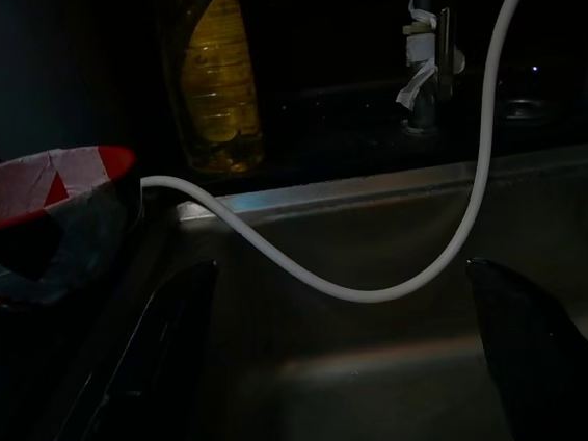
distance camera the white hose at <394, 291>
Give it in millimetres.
400mm.
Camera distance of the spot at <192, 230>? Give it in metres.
0.394m.
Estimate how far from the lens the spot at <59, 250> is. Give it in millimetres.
219mm.
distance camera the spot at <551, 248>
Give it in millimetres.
425mm.
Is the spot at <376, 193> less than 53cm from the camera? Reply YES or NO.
YES.
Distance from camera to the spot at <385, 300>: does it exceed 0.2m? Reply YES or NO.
YES.
